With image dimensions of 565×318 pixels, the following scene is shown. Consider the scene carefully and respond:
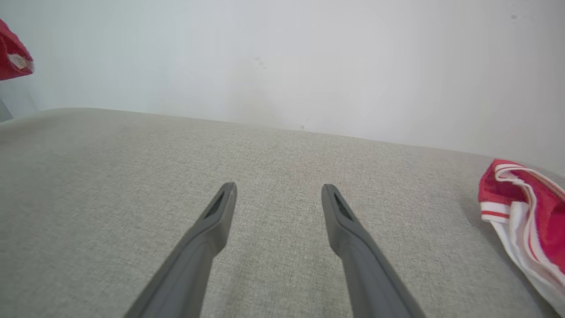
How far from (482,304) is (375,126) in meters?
0.50

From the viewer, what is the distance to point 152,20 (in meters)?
0.57

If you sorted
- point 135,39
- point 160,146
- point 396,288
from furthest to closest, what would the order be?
point 135,39 > point 160,146 > point 396,288

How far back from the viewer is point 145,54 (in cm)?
63.5

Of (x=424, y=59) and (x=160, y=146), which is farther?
(x=424, y=59)

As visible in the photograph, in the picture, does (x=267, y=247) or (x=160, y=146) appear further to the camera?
(x=160, y=146)

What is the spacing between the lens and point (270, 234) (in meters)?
0.17

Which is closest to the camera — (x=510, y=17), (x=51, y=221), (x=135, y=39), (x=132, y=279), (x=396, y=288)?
(x=396, y=288)

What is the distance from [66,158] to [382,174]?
0.36 m

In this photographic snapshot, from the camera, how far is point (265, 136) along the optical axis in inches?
12.39

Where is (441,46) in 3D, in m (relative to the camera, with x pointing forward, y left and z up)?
(0.450, -0.337, 0.236)

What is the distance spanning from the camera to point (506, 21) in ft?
1.31

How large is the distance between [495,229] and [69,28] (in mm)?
1081

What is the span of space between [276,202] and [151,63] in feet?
2.22

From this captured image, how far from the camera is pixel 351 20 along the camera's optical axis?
46.6 cm

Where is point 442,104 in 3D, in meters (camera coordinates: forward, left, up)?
(0.509, -0.381, 0.126)

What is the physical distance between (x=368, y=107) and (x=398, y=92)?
0.07 metres

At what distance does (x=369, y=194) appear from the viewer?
208 mm

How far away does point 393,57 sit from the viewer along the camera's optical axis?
0.48 m

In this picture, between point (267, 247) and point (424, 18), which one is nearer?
point (267, 247)

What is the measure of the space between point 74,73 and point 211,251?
1.03 m

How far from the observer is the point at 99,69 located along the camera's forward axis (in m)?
0.71

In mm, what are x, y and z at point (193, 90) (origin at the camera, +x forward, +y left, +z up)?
(659, 268, 202)
